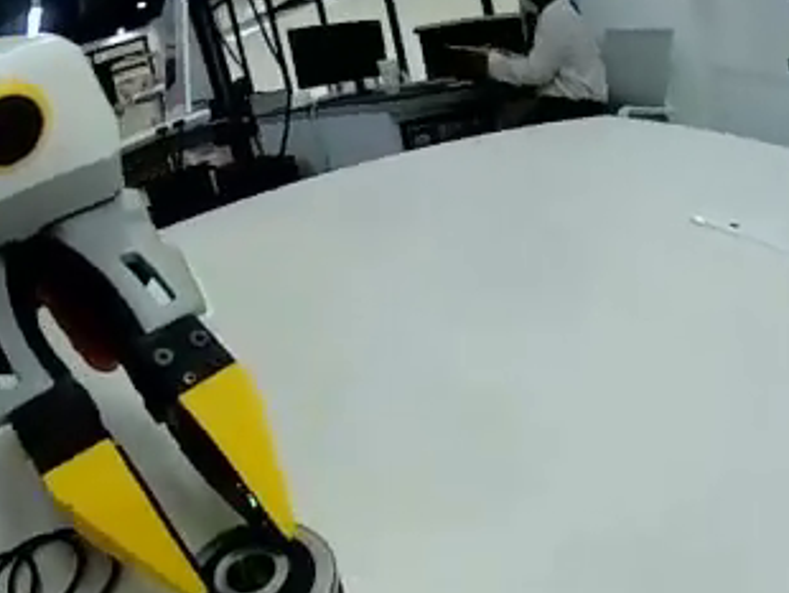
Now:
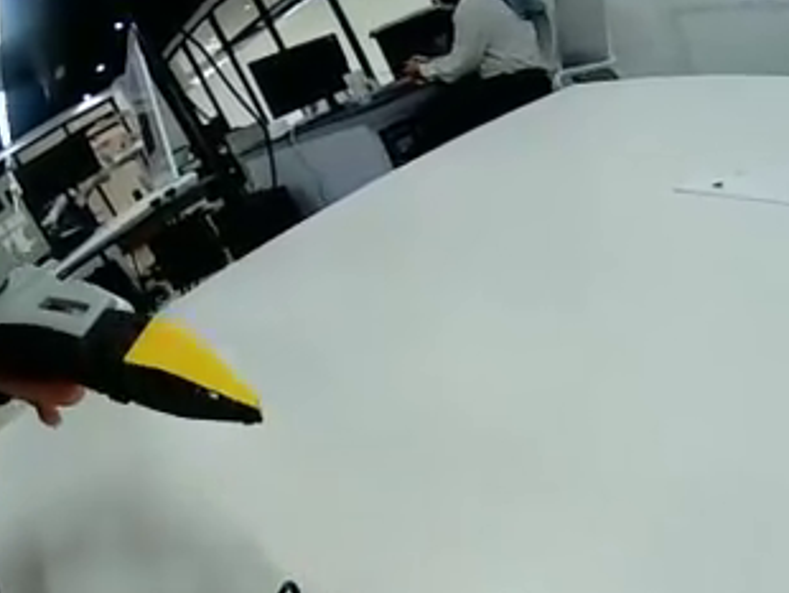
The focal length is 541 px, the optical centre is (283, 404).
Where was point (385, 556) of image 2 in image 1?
[325, 507]
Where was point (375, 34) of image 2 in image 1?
[419, 31]
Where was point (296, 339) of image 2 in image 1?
[274, 282]
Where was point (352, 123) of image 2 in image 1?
[375, 109]
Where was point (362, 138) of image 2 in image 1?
[381, 125]
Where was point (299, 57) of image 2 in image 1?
[339, 35]
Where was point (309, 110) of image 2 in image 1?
[335, 88]
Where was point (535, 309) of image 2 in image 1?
[530, 297]
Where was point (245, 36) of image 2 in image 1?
[291, 5]
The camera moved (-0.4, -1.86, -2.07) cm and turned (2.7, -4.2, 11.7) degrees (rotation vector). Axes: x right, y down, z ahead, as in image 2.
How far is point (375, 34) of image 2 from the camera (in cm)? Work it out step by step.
Match in image 1: (419, 31)
Lens distortion: too large to triangulate
Estimated depth ≈ 296.2 cm
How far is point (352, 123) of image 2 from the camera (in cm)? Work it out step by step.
Match in image 1: (375, 109)
Lens distortion: too large to triangulate
Estimated depth ≈ 193.6 cm
